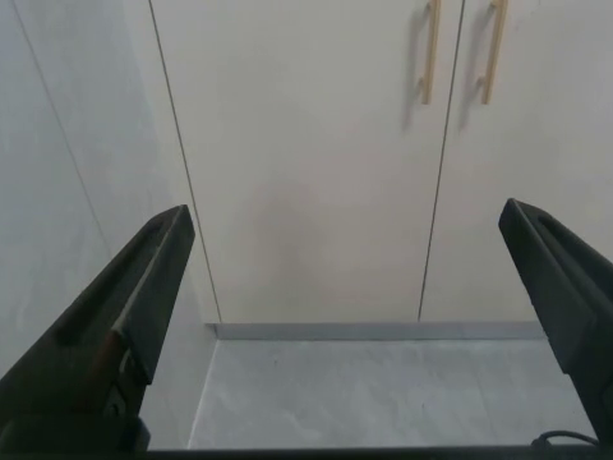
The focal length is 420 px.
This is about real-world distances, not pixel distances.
Operator: What's the spatial distance between pixel (491, 424) and pixel (52, 193)? Round it.
Robot: ~78 centimetres
Operator: what is distance of pixel (589, 90) to the camera
Round it.
Robot: 56 centimetres or so.
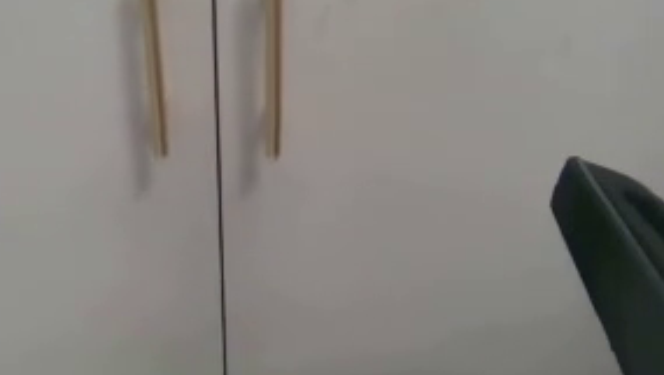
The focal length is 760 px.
Operator: What's the spatial distance between pixel (66, 178) and pixel (551, 138)? Round it.
Robot: ~36 centimetres
Operator: what is distance of pixel (338, 357) to the camera
Round it.
Robot: 69 centimetres or so.
